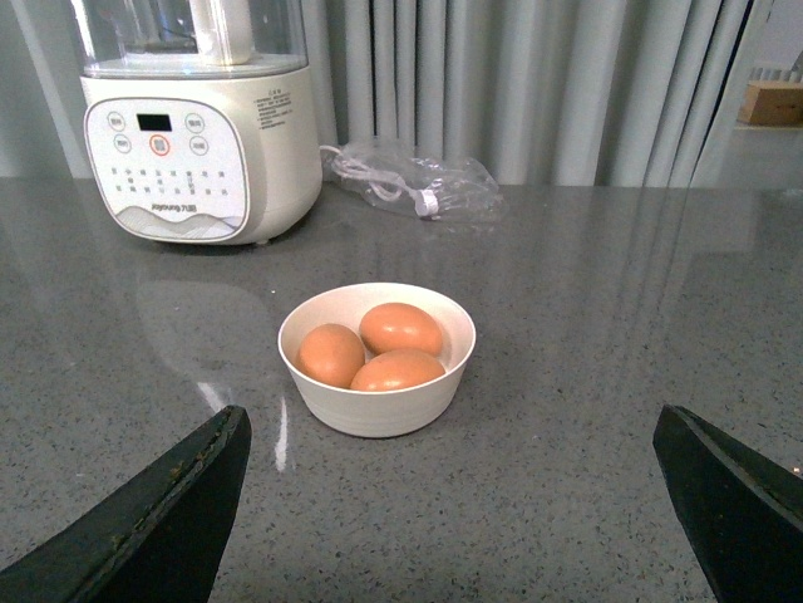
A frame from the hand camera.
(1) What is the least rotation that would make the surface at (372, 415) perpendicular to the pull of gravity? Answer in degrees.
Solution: 74°
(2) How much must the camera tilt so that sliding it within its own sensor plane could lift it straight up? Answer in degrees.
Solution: 29°
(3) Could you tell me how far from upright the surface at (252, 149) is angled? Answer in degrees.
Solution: 1°
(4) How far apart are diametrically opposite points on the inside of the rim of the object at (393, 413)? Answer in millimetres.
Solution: 110 millimetres
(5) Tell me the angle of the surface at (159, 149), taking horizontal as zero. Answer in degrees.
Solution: 90°
